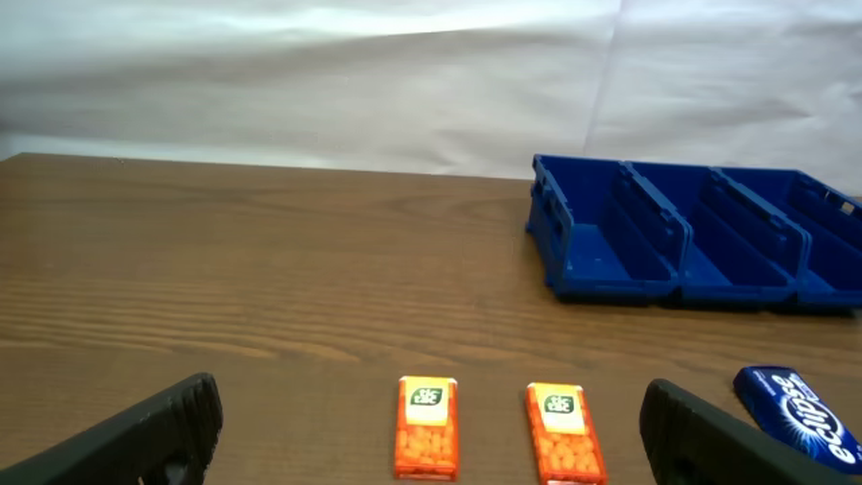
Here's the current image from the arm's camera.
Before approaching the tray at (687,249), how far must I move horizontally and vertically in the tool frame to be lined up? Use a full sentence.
Aligning the claw with the tray at (687,249) in the gripper's frame takes 20.1 cm right and 8.9 cm down.
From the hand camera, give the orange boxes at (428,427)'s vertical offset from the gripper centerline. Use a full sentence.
The up/down move of the end effector in its own frame that lines it up with the orange boxes at (428,427) is 14.1 cm down.
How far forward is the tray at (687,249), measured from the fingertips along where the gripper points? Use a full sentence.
The gripper's remaining advance to be level with the tray at (687,249) is 25.8 cm.
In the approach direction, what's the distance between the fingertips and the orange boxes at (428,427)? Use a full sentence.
In the gripper's forward direction, the gap from the tips to the orange boxes at (428,427) measures 11.3 cm.
